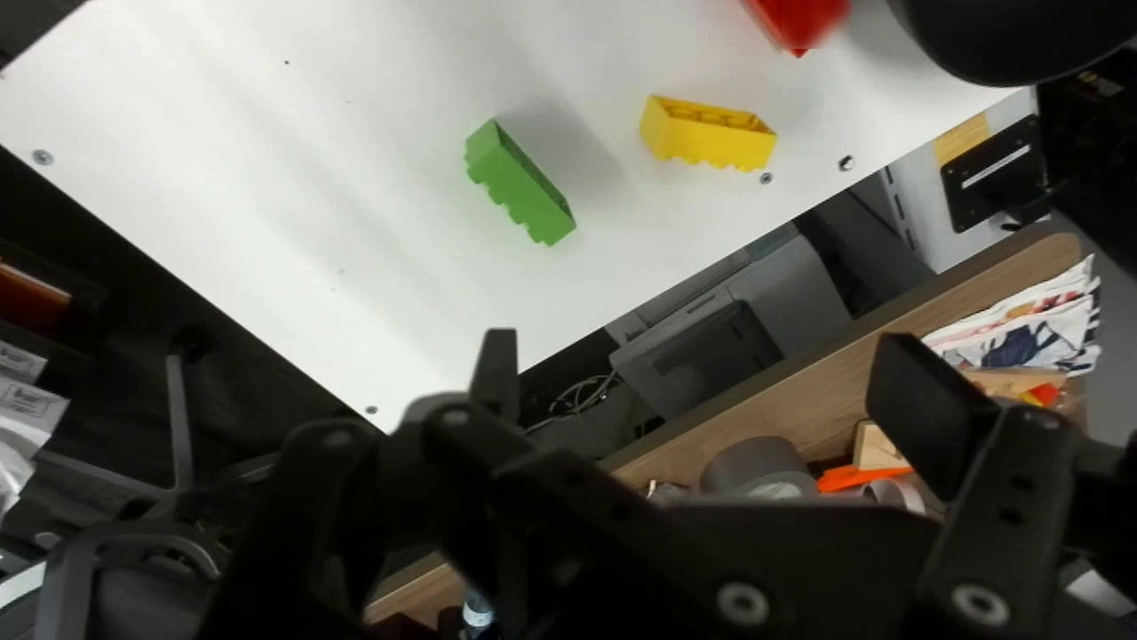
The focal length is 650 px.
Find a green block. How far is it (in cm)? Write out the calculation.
Position in the image: (520, 188)
Opposite edges: (471, 136), (562, 238)
Size in the image = sqrt((562 - 471)^2 + (238 - 136)^2) = 137 px
True size: about 7.0 cm
Depth = focal length * true size / size in the image = 650 * 7.0 / 137 = 33.2 cm
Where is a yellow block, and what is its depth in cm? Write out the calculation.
Position in the image: (707, 136)
Opposite edges: (640, 124), (773, 149)
Size in the image = sqrt((773 - 640)^2 + (149 - 124)^2) = 135 px
True size: about 7.0 cm
Depth = focal length * true size / size in the image = 650 * 7.0 / 135 = 33.7 cm
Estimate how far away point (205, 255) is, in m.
0.348
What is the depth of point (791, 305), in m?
1.193
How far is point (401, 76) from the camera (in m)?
0.310
